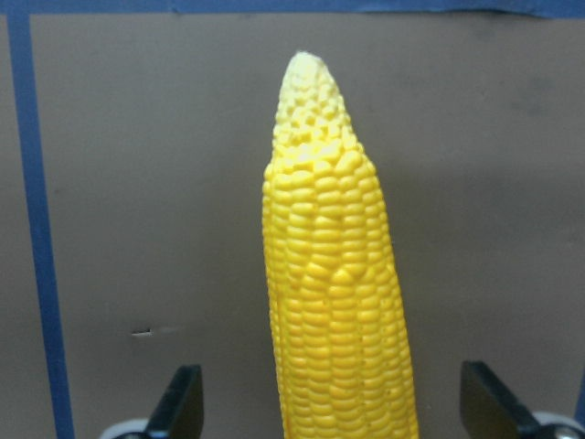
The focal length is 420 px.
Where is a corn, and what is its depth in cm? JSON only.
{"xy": [342, 352], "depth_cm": 13.3}
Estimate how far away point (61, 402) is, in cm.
20.6
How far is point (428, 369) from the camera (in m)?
0.180
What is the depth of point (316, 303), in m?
0.132
